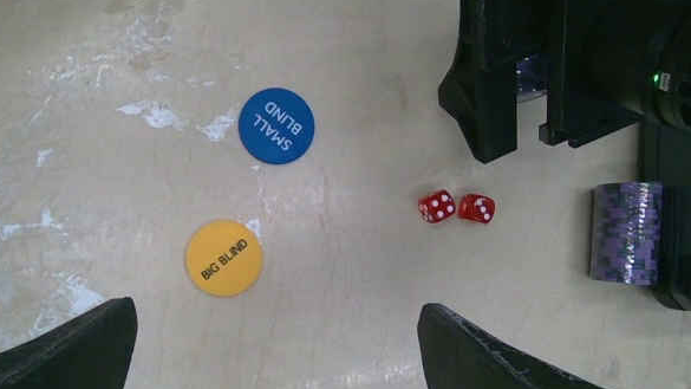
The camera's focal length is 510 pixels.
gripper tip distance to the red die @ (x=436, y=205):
20.9 cm
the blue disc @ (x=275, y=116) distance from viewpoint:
32.7 cm
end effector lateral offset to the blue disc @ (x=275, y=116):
Left: 1.0 cm
